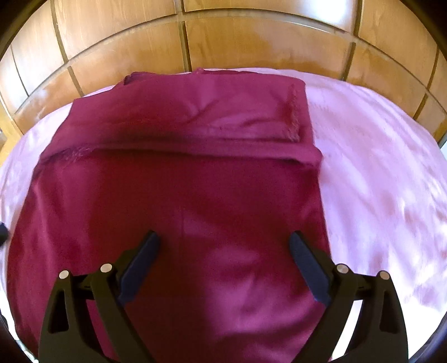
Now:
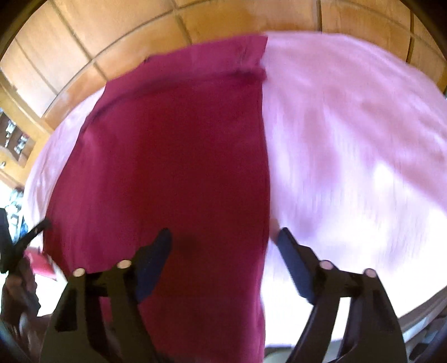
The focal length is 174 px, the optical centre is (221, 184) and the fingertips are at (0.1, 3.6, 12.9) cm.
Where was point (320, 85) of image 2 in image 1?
[376, 190]
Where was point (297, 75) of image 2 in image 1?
[347, 161]
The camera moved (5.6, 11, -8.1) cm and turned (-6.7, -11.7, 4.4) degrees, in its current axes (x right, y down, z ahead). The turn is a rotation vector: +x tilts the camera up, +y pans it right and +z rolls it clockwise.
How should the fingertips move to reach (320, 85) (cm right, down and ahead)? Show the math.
Same point in image 1: (376, 190)
Lens distortion: too large to triangulate
Estimated depth ≈ 17.3 cm
Right of the camera ≈ 13.1 cm
Down from the camera ≈ -13.0 cm
Offset = (right, down, depth) - fingertips = (13.1, -13.0, 17.3) - (0.1, 3.6, 12.9) = (13.0, -16.6, 4.4) cm
Would the fingertips close on that exact spot? no
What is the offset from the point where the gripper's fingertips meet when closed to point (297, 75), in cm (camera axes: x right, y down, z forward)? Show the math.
Same point in image 1: (347, 161)
Lens distortion: too large to triangulate
Estimated depth ≈ 19.0 cm
Right of the camera ≈ 10.6 cm
Down from the camera ≈ -15.3 cm
Offset = (right, down, depth) - fingertips = (10.6, -15.3, 19.0) - (0.1, 3.6, 12.9) = (10.5, -18.9, 6.1) cm
Would the fingertips close on that exact spot? no
